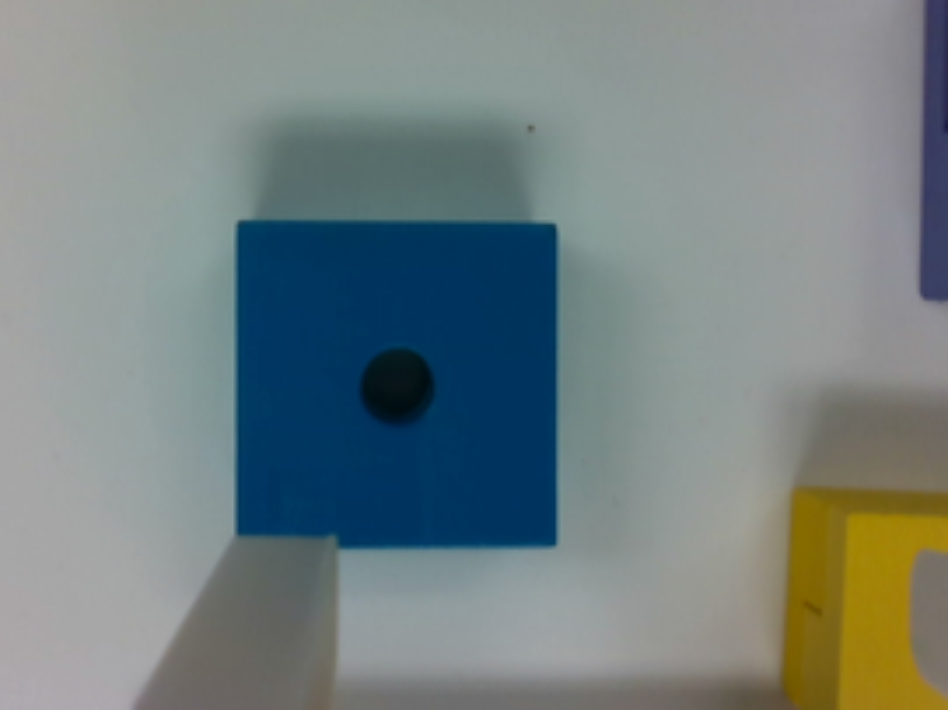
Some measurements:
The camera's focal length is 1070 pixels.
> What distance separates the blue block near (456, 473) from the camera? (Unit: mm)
221 mm.
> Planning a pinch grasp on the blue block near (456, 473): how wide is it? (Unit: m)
0.065 m.
